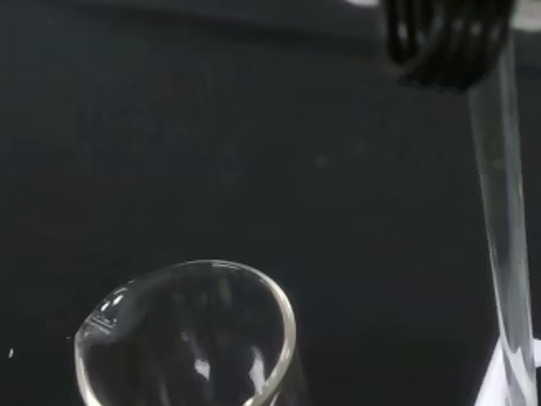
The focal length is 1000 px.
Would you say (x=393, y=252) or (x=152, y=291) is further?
(x=393, y=252)

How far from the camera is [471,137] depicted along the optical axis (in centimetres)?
50.1

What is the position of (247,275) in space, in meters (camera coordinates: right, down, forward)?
(-0.007, 0.024, 0.330)

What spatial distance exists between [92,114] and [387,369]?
24.3cm

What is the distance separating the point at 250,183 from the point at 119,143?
0.08 m

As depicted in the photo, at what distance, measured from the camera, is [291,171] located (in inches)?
19.88

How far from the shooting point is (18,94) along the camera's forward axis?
59.1 cm

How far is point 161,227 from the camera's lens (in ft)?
1.62

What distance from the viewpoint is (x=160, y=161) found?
0.53 m

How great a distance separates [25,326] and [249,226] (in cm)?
10.9

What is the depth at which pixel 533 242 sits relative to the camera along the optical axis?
0.44 metres

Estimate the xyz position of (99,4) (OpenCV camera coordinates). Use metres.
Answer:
(-0.109, -0.128, 0.649)

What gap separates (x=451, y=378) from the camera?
1.321 feet

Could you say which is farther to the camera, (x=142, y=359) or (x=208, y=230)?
(x=208, y=230)

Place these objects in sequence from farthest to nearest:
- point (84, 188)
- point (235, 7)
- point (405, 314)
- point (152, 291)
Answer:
point (235, 7), point (84, 188), point (405, 314), point (152, 291)

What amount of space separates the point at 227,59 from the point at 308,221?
145 mm

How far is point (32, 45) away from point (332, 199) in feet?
0.80

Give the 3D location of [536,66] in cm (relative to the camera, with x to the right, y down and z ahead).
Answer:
(14.4, -7.4, 53.1)

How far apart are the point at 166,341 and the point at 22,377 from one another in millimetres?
122

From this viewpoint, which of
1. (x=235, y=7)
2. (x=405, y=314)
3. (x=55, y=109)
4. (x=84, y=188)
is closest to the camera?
(x=405, y=314)

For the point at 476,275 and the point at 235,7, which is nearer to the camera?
the point at 476,275

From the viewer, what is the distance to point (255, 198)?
496mm

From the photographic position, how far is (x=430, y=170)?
1.603ft
